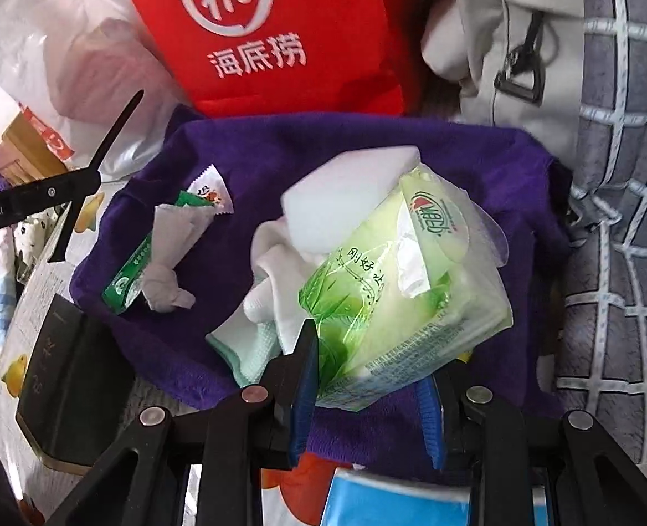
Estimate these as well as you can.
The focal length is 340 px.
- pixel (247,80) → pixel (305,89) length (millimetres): 56
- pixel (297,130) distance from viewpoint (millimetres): 266
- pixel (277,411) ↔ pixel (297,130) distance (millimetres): 238
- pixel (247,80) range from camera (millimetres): 260
